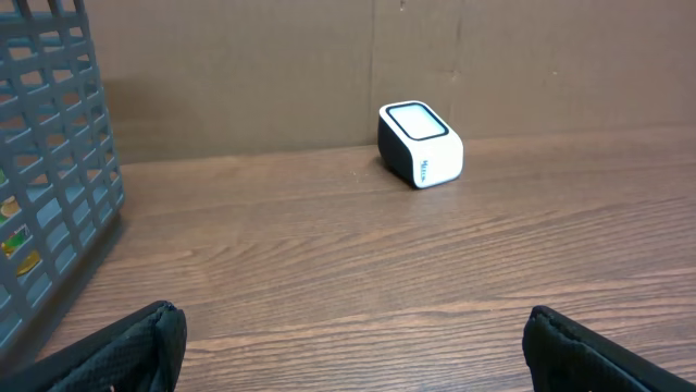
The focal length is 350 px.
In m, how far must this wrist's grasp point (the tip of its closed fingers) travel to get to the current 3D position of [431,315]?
0.236

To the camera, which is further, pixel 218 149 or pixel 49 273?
pixel 218 149

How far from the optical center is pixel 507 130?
67.2cm

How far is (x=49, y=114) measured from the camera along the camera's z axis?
0.272 metres

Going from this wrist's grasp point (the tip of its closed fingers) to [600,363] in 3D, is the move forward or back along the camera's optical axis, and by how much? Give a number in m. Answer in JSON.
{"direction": "back", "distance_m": 0.027}

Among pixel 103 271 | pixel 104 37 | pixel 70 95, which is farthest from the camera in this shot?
pixel 104 37

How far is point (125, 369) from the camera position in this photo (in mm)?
75

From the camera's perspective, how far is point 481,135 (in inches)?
26.35

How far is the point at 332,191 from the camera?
0.495 m

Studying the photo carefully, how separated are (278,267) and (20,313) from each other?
19.6 cm

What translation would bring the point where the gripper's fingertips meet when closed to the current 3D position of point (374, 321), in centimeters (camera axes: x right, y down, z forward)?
(2.3, 7.3, 20.8)

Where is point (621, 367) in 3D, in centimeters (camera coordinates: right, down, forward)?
(5.0, 3.1, 6.4)

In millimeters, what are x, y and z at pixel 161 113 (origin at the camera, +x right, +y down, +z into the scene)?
(-299, -132, 560)

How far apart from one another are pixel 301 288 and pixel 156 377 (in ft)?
0.831

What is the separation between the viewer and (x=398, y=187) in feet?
1.651

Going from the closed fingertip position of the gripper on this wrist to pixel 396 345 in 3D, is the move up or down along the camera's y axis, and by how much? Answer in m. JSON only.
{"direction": "down", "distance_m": 0.085}

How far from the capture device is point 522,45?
1.962ft

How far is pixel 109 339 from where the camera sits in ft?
0.231

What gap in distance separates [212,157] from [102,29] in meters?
0.230

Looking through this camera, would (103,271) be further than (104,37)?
No

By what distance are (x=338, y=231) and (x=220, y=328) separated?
0.549ft

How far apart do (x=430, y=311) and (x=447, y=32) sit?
456mm

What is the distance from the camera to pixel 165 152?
0.590m

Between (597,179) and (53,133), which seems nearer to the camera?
(53,133)

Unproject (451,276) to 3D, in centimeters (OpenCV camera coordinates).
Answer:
(10.2, 7.8, 35.0)

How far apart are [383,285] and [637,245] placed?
294 millimetres

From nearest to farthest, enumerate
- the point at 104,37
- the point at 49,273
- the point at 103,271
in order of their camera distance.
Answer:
1. the point at 49,273
2. the point at 103,271
3. the point at 104,37
